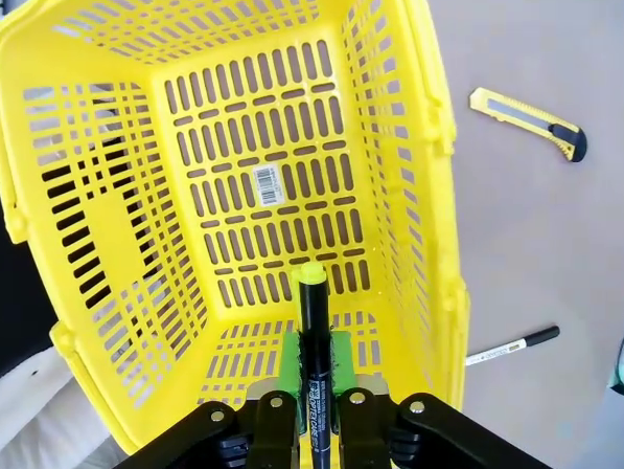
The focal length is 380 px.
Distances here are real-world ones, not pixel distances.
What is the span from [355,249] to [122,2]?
0.294 m

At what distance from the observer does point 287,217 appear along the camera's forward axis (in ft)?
1.202

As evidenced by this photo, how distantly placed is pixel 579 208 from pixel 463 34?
0.225 meters

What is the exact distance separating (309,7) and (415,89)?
0.161 metres

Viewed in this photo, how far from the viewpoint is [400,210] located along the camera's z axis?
24.1 centimetres

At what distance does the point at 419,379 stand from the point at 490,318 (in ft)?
0.598

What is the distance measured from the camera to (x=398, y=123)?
0.636ft

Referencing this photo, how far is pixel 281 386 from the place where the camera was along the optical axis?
0.110m

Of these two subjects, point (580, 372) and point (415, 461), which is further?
point (580, 372)

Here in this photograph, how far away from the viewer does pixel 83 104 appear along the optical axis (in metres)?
0.241

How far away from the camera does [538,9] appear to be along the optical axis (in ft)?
0.929

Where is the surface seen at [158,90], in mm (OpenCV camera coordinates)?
(-150, -142, 333)

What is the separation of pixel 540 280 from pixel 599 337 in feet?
0.515

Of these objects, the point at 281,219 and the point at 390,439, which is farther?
the point at 281,219

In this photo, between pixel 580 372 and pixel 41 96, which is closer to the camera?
pixel 41 96

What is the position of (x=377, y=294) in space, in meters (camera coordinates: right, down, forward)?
(0.068, 0.061, 0.381)

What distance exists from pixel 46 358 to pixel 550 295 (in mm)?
539

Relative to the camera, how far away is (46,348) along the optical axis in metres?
0.278

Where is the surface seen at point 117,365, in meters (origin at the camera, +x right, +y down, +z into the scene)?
(-0.149, 0.100, 0.252)

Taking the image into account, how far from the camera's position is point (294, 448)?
82 millimetres

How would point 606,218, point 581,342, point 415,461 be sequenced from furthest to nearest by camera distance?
point 581,342
point 606,218
point 415,461

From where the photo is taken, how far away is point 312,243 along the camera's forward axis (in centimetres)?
37.4

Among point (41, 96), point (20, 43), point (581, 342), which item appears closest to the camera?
point (20, 43)
